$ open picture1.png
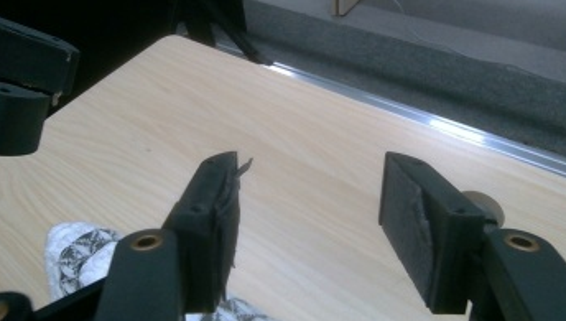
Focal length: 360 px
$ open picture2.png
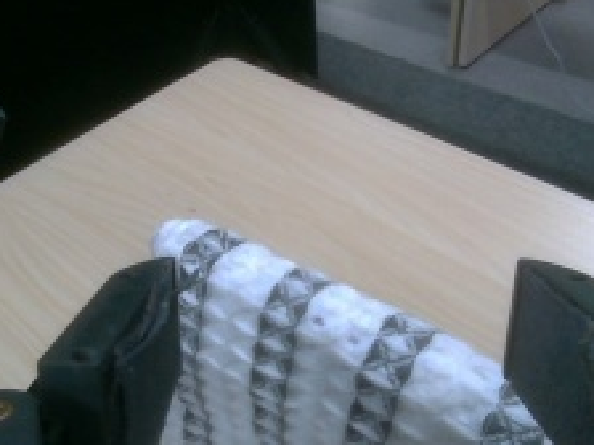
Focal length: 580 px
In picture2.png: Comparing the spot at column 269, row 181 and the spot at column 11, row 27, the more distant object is the spot at column 11, row 27.
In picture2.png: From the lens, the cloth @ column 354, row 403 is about 0.162 m away.
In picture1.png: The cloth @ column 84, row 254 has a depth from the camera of 0.146 m.
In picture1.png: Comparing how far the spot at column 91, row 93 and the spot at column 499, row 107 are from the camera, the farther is the spot at column 499, row 107.
